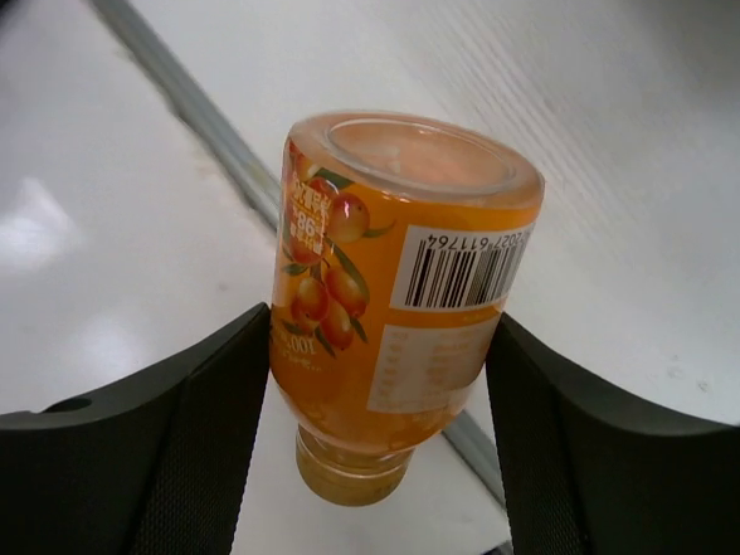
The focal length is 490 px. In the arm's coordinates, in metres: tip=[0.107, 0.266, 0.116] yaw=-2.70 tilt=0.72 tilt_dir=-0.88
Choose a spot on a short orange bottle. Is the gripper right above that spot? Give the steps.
Short orange bottle: at (400, 291)
Spot straight below the gripper: (379, 315)
Offset right in the image: about 0.016 m
Offset up in the image: about 0.019 m
Image right, in the arm's axes = (cos(yaw), sin(yaw)) = (cos(-2.70), sin(-2.70)) = (-0.904, -0.427)
Image up, in the arm's axes = (-sin(yaw), cos(yaw)) = (0.427, -0.904)
Move = offset right * image right + offset up * image up = 0.016 * (-0.904, -0.427) + 0.019 * (0.427, -0.904) = (-0.006, -0.024) m
Goal = tip + move = (0.107, 0.266) + (-0.006, -0.024) = (0.101, 0.242) m
Length of the move = sqrt((-0.006)^2 + (-0.024)^2) = 0.025 m
Lined up (within 0.02 m)? 0.025 >= 0.02, so no
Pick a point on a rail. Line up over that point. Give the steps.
Rail: at (199, 102)
Spot straight below the gripper: (379, 315)
Offset right in the image: about -0.121 m
Offset up in the image: about 0.076 m
Image right, in the arm's axes = (cos(yaw), sin(yaw)) = (cos(-2.70), sin(-2.70)) = (-0.904, -0.427)
Image up, in the arm's axes = (-sin(yaw), cos(yaw)) = (0.427, -0.904)
Move = offset right * image right + offset up * image up = -0.121 * (-0.904, -0.427) + 0.076 * (0.427, -0.904) = (0.142, -0.017) m
Goal = tip + move = (0.107, 0.266) + (0.142, -0.017) = (0.249, 0.249) m
Length of the move = sqrt(0.142^2 + (-0.017)^2) = 0.143 m
Lined up before the move (within 0.02 m)? 0.143 >= 0.02, so no
